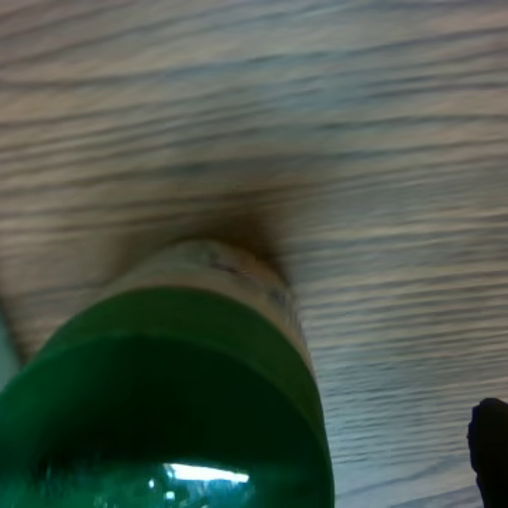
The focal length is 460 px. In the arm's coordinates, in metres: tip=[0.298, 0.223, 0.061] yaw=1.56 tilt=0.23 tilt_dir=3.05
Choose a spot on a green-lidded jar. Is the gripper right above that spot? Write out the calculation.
Green-lidded jar: at (157, 414)
Spot straight below the gripper: (248, 312)
Error right in the picture ≈ -0.014 m
Error up in the picture ≈ 0.017 m, ignoring height (the point only appears below the landing spot because of the viewpoint)
Picture right, in the arm's axes = (cos(yaw), sin(yaw)) = (cos(1.56), sin(1.56)) = (0.011, 1.000)
Picture up, in the arm's axes = (-sin(yaw), cos(yaw)) = (-1.000, 0.011)
Move = error right × picture right + error up × picture up = -0.014 × (0.011, 1.000) + 0.017 × (-1.000, 0.011) = (-0.017, -0.014) m
Target = tip + move = (0.298, 0.223) + (-0.017, -0.014) = (0.281, 0.209) m
Distance to move = √((-0.017)² + (-0.014)²) = 0.022 m
Lined up (within 0.02 m)? 0.022 ≥ 0.02, so no
